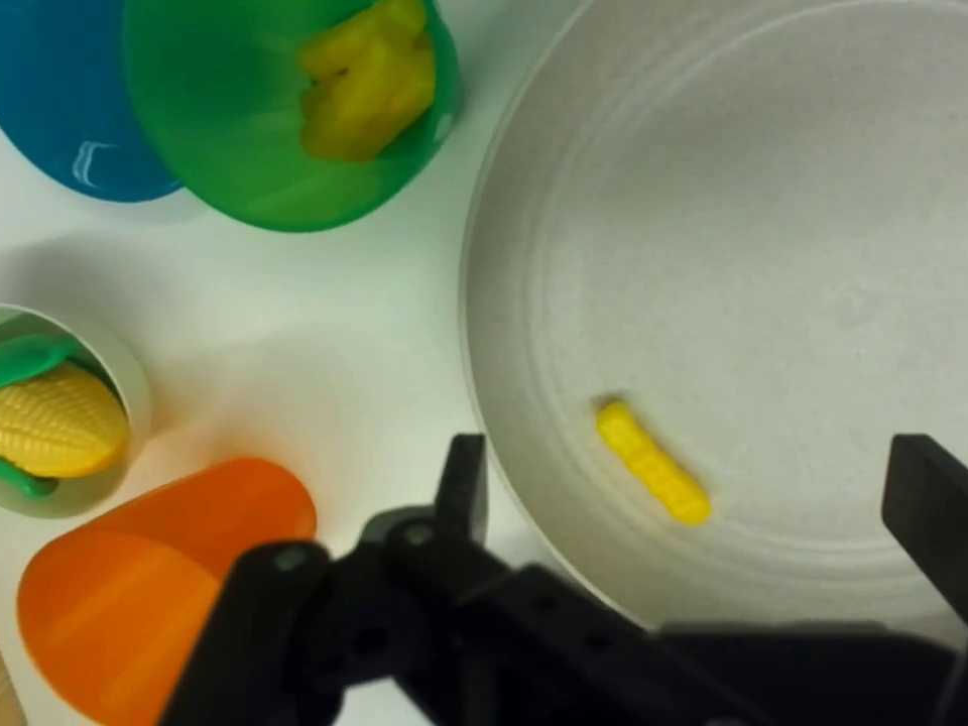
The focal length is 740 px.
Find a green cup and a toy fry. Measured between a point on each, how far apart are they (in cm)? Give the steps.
Green cup: pixel (214, 130), depth ≈ 19.7 cm
Toy fry: pixel (655, 463), depth ≈ 25.6 cm
Difference in the image plane ≈ 16.0 cm
Depth difference = 25.6 - 19.7 = 5.9 cm
Distance = √(difference in the image plane² + depth difference²) = √(16.0² + 5.9²) = 17.1 cm
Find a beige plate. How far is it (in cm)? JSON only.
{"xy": [850, 222], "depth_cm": 23.5}
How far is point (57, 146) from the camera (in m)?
0.253
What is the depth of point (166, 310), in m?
0.278
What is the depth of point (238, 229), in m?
0.264
